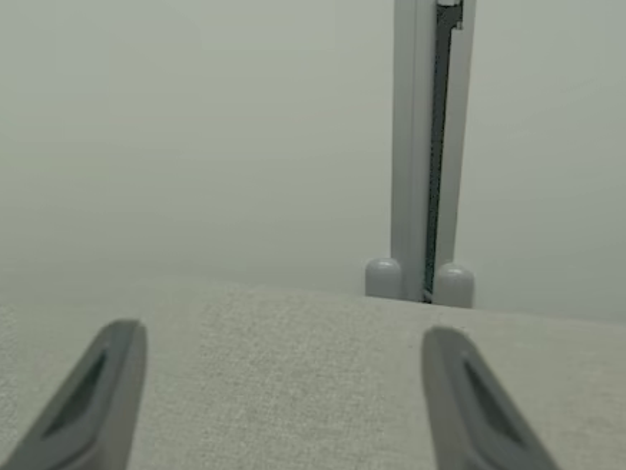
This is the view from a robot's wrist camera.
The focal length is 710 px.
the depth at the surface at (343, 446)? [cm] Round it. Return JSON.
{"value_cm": 30}

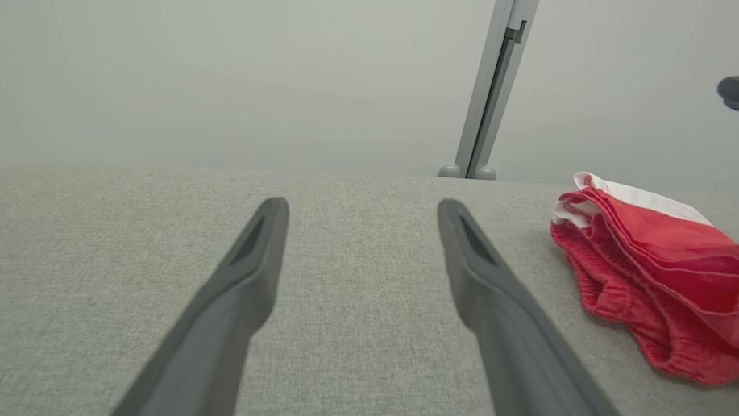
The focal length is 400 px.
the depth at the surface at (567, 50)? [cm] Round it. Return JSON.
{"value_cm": 63}

